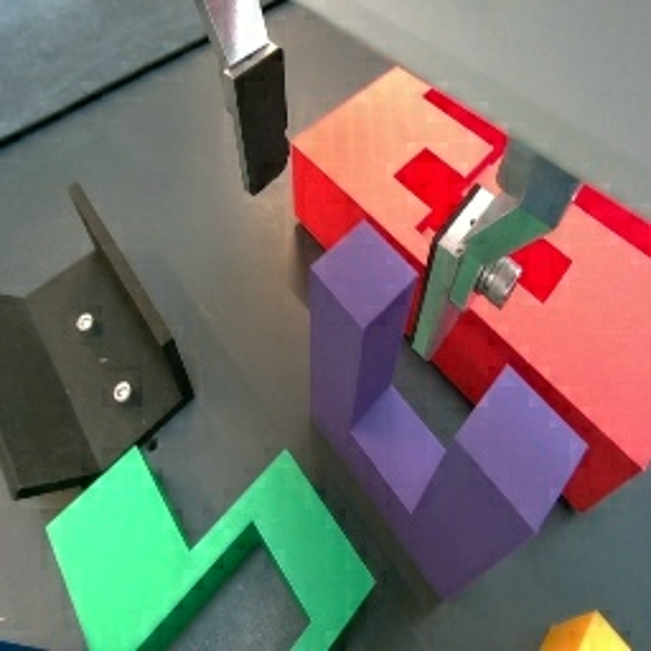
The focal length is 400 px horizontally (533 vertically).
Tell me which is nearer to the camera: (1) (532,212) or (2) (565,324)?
(1) (532,212)

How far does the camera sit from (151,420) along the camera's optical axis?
22.5cm

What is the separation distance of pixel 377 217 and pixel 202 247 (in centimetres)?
13.5

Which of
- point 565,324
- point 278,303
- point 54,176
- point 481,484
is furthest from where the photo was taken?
point 54,176

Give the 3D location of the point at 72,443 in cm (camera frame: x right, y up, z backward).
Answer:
(-13.2, -4.8, -21.1)

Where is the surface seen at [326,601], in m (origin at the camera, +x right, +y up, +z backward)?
(0.004, -0.087, -0.165)

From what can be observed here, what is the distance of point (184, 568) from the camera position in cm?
17.1

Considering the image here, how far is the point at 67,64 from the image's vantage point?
0.360 meters

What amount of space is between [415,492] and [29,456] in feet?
0.605

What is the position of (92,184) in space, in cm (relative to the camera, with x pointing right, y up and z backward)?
(-18.5, 8.7, -32.3)

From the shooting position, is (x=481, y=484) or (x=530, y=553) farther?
(x=530, y=553)

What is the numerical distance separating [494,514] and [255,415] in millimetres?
144

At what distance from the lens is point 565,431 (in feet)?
0.408

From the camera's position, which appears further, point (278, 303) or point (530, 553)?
point (278, 303)

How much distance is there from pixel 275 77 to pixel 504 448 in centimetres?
11.7

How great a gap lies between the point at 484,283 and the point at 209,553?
141 millimetres

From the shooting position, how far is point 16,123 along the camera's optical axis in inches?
13.53

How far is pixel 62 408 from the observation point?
222 millimetres

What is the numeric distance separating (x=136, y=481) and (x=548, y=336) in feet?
0.677

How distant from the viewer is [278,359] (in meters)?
0.252

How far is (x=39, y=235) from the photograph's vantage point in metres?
0.297

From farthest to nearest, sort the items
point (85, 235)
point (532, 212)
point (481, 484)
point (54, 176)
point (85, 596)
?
point (54, 176), point (85, 235), point (85, 596), point (481, 484), point (532, 212)

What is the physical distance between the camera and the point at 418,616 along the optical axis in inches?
7.48
